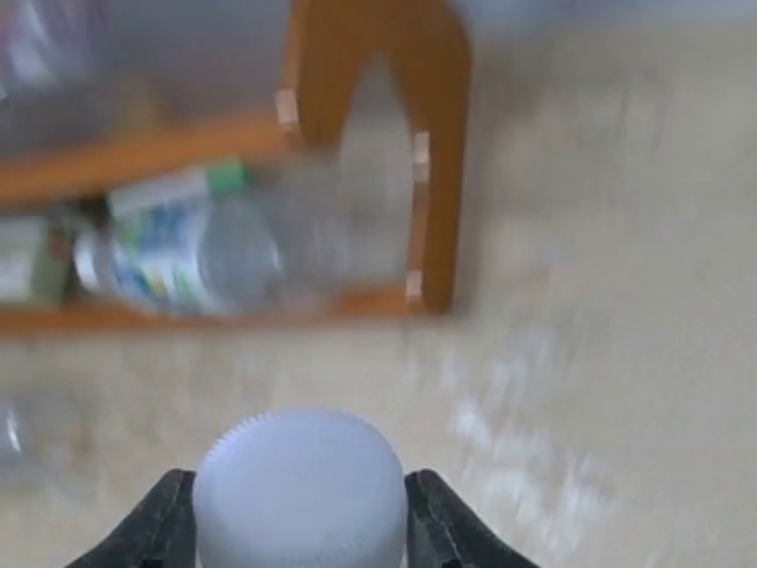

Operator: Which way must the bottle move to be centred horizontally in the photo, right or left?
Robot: Right.
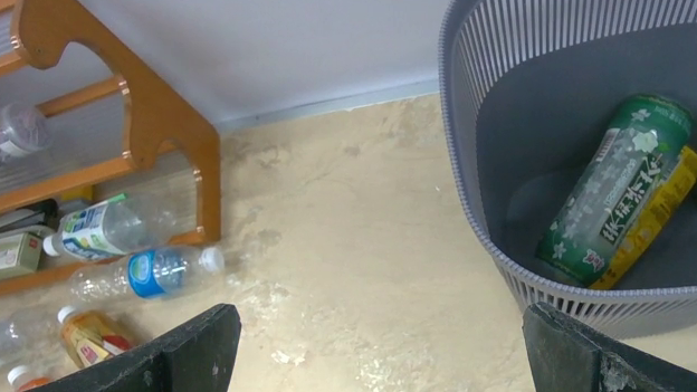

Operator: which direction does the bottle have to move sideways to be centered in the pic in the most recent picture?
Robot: Right.
